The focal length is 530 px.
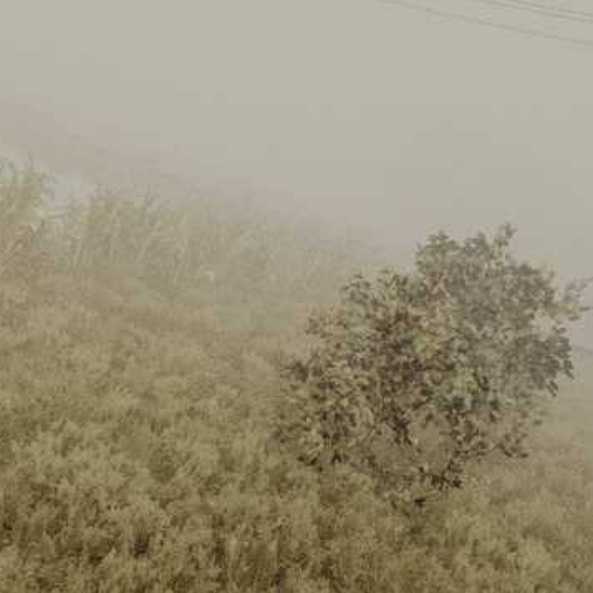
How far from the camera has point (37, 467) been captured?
16.0 feet

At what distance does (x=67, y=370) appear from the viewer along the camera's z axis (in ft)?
23.7

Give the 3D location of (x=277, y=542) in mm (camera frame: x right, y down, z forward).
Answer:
(-145, 2317, 5331)

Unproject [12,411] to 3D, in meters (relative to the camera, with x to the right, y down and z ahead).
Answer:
(-2.86, 1.14, 5.87)

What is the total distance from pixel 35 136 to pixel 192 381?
806 inches

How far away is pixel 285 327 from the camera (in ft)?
38.7

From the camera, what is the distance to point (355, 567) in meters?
5.05

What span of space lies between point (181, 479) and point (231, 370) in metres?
2.91

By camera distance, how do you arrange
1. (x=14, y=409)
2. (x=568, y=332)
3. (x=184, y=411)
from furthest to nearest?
(x=568, y=332), (x=184, y=411), (x=14, y=409)

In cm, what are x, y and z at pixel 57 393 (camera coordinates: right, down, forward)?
(-258, 102, 621)

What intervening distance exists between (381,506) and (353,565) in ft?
4.15

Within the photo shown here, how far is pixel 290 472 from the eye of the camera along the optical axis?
623 cm

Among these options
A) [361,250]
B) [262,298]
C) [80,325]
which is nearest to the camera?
[80,325]

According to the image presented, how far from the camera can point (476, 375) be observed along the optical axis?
665cm

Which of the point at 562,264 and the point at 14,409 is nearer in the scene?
the point at 14,409

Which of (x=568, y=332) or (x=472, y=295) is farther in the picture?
(x=568, y=332)

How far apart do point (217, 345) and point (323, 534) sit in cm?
405

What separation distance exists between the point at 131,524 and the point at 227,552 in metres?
0.86

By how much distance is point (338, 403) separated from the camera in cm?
655

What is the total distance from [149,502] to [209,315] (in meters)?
5.14

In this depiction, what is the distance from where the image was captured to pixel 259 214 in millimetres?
24838

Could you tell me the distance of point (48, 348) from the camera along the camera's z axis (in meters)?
7.20
